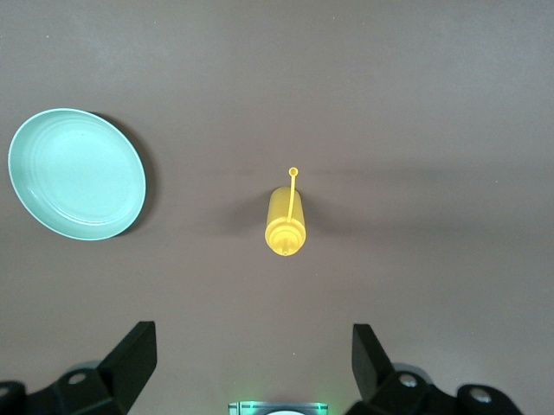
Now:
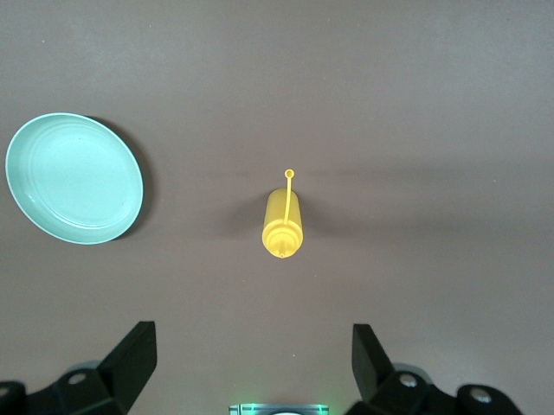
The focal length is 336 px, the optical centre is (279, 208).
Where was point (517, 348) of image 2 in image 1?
[516, 349]
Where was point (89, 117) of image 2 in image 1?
[92, 113]
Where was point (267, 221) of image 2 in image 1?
[269, 219]
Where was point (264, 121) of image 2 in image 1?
[267, 119]
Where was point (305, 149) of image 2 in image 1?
[308, 147]
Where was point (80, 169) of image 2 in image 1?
[82, 165]
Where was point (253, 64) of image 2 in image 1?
[257, 62]
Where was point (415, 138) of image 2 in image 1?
[418, 138]
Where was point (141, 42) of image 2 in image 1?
[146, 39]
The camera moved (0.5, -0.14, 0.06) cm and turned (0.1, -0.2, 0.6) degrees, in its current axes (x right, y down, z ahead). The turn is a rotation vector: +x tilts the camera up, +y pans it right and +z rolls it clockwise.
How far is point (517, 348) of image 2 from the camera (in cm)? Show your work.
In image 1: (516, 349)
Lens distortion: small
Without the rotation = (516, 349) rotated by (-0.1, 0.2, -0.6) degrees = (519, 348)
Parallax in x = 519 - 517 = 2 px, too small to triangulate
Depth by eye ≈ 60.4 cm
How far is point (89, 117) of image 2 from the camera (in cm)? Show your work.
In image 1: (92, 113)
Lens distortion: small
Without the rotation = (92, 113) rotated by (-0.1, 0.2, -0.6) degrees = (93, 116)
Parallax in x = 93 - 89 = 4 px, too small to triangulate
Depth by eye ≈ 48.2 cm
